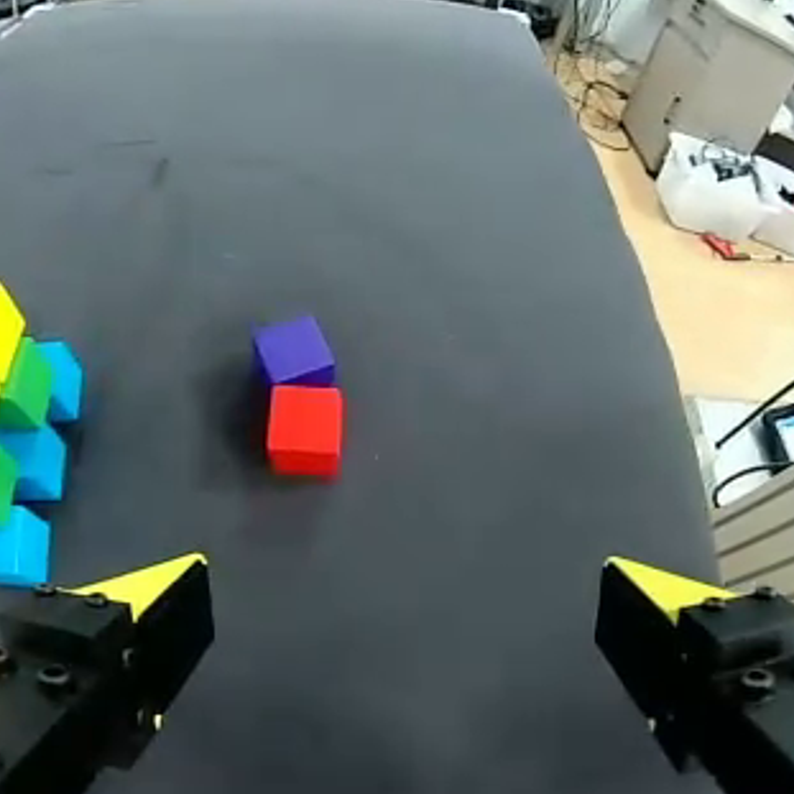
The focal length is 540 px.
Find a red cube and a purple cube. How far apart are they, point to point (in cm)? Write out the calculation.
Red cube: pixel (307, 414), depth: about 22.5 cm
Purple cube: pixel (294, 356), depth: about 23.9 cm
Gap across the image: about 2.7 cm
Depth gap = 23.9 - 22.5 = 1.4 cm
Distance = sqrt(gap across the image^2 + depth gap^2) = sqrt(2.7^2 + 1.4^2) = 3.0 cm
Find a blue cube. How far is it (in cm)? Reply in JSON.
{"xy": [6, 555], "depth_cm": 16.7}
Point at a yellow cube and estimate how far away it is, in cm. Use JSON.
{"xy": [1, 325], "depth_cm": 17.0}
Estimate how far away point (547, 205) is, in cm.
37.2
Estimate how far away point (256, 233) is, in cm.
31.6
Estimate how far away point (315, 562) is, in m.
0.22
